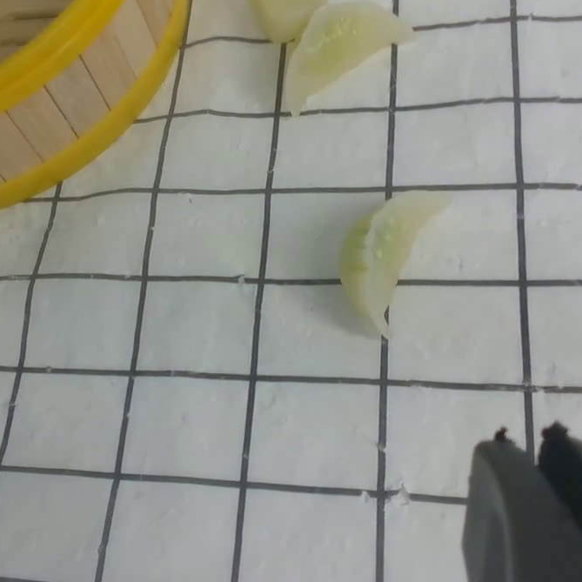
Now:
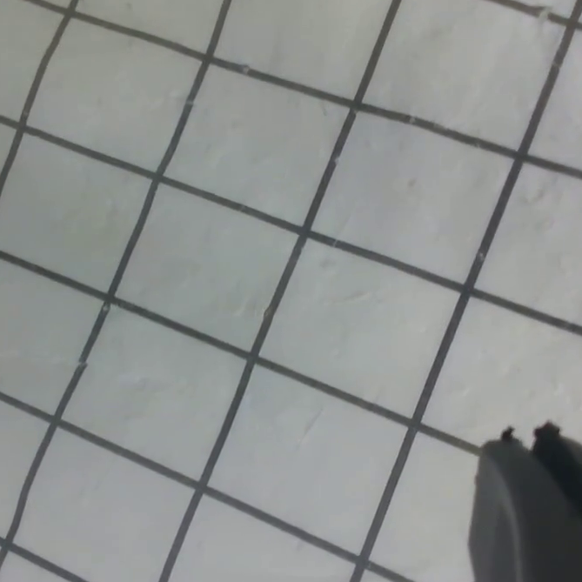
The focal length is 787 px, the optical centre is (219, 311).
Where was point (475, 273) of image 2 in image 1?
[245, 470]
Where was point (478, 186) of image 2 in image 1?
[230, 406]
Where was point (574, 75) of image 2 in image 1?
[271, 313]
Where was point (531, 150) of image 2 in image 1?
[258, 372]
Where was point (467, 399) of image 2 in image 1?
[265, 570]
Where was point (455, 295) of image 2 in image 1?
[236, 491]
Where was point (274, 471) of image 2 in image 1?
out of view
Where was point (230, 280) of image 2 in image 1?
[69, 531]
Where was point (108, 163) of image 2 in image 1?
out of view
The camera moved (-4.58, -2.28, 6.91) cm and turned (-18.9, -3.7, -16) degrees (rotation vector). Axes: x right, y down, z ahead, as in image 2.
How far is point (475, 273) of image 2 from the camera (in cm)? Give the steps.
In image 1: (245, 470)
Lens distortion: small
With the camera's turn undone = (245, 470) rotated by (18.9, 3.7, 16) degrees = (287, 219)
Shift in x = 287 - 475 = -188 px
Pixels from centre = 287 - 219 = 68 px
Depth = (focal length · move right - pixels from centre · move ahead) / shift = (787 · (-4.58) - 68 · 6.91) / (-188) = (-3604.46 - 469.88) / (-188) = -4074.34 / (-188) = 21.7 cm
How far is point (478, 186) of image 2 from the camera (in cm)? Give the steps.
In image 1: (230, 406)
Lens distortion: small
With the camera's turn undone = (230, 406) rotated by (18.9, 3.7, 16) degrees = (291, 153)
Shift in x = 291 - 478 = -187 px
Pixels from centre = 291 - 219 = 72 px
Depth = (focal length · move right - pixels from centre · move ahead) / shift = (787 · (-4.58) - 72 · 6.91) / (-187) = (-3604.46 - 497.52) / (-187) = -4101.98 / (-187) = 21.9 cm
